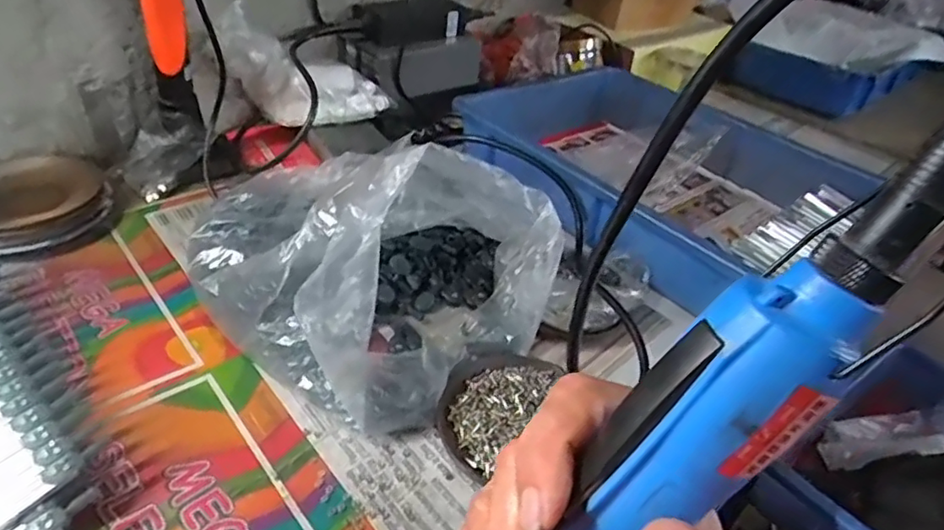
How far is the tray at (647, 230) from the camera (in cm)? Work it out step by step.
Edge pixels: (454, 103), (880, 181)
Actual span ≈ 49.8 cm
Span in the image = √((880 − 454)² + (181 − 103)²) = 433 px
Focal length ≈ 600 px
Distance = focal length × actual span / span in the image = 600 × 49.8 / 433 = 69.0 cm
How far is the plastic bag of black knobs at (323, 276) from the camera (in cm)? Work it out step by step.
Edge pixels: (186, 251), (563, 251)
Actual span ≈ 29.4 cm
Span in the image = 563 − 186 = 377 px
Distance = focal length × actual span / span in the image = 600 × 29.4 / 377 = 46.8 cm
